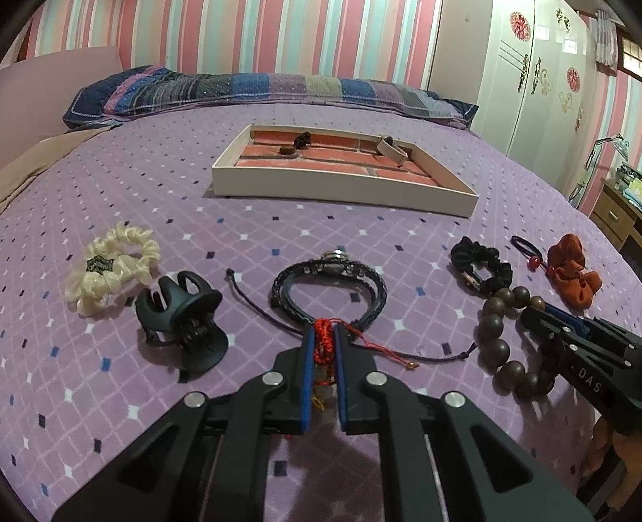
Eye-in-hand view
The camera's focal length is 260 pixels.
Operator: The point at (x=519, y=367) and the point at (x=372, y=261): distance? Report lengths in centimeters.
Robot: They're about 14.1 centimeters apart.
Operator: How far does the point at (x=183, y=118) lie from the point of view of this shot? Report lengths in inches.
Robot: Maybe 27.0 inches.
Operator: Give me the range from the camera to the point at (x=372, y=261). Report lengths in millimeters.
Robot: Estimated at 205 millimeters.
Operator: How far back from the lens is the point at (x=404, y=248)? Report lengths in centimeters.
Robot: 22.3 centimeters or so.
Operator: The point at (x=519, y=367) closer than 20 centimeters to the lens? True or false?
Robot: True
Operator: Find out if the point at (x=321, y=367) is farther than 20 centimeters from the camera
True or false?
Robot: False
